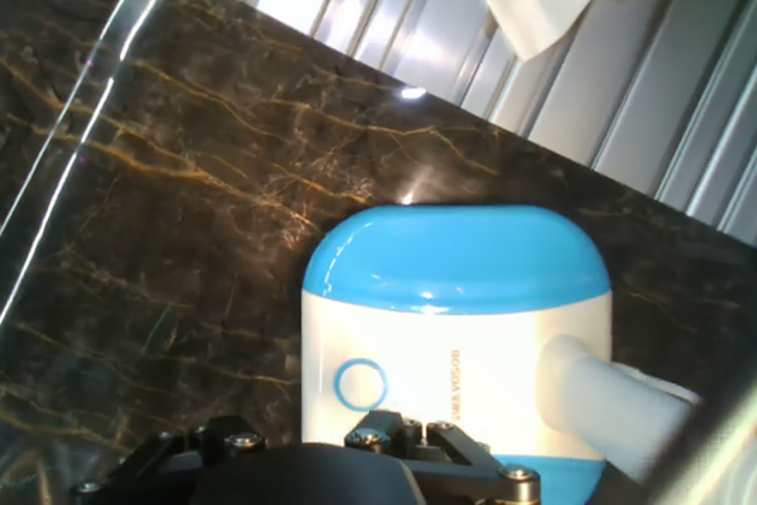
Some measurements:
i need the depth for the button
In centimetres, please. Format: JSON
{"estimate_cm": 31.5}
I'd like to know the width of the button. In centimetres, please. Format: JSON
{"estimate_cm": 2.6}
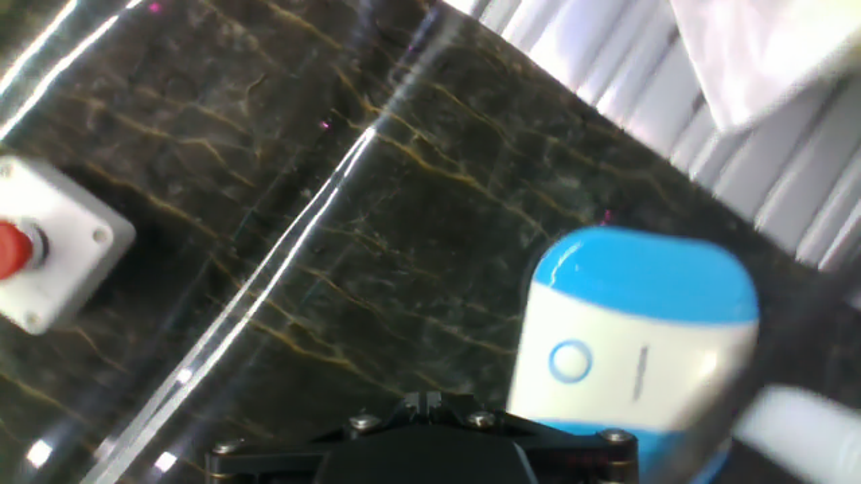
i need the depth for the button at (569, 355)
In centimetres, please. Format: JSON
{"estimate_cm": 39.4}
